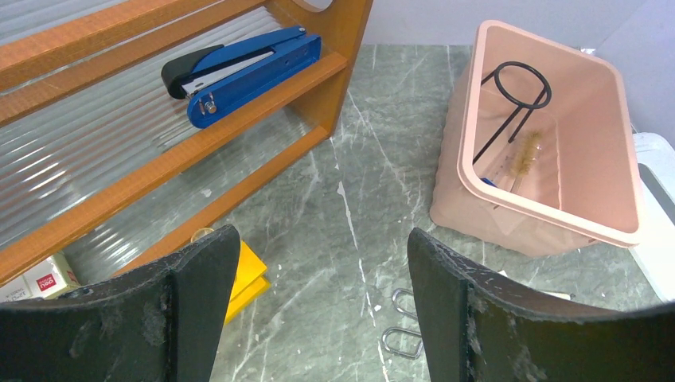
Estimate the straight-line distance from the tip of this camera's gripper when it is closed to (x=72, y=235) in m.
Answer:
0.211

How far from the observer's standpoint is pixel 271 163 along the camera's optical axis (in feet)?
1.499

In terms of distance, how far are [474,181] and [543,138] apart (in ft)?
1.002

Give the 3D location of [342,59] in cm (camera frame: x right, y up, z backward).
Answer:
(0.6, 14.4, -37.0)

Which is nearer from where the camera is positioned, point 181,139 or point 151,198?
point 181,139

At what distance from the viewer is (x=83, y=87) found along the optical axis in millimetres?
304

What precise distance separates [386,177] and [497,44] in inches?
9.83

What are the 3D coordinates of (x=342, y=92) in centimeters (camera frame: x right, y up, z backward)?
(0.7, 12.2, -41.8)

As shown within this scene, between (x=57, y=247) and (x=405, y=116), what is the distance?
0.476 m

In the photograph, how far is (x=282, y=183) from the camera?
470 millimetres

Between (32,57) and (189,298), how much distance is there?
138 mm

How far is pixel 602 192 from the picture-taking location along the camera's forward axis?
0.426m

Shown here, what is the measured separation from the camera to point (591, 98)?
501 mm

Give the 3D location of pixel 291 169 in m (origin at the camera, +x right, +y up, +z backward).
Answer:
(-0.063, 0.032, -0.482)

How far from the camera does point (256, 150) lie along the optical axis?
48.4 cm

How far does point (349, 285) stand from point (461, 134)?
0.730ft

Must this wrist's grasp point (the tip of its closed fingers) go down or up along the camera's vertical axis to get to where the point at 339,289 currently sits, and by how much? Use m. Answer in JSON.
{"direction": "down", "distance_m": 0.100}

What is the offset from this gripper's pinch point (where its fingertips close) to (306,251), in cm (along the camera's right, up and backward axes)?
(-3.2, -5.7, -28.4)

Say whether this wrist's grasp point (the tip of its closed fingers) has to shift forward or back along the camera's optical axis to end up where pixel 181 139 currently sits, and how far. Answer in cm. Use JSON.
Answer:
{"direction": "forward", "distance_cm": 15.5}

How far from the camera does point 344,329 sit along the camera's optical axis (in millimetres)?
400

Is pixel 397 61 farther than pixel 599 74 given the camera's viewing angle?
Yes

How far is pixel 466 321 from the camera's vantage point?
8.2 centimetres

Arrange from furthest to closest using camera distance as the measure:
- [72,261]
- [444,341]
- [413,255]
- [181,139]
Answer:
[72,261], [181,139], [413,255], [444,341]

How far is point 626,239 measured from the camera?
0.349m

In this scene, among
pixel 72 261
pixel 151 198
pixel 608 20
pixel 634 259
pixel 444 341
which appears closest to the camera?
pixel 444 341

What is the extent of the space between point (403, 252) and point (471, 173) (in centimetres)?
15.3

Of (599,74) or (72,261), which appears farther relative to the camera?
(599,74)
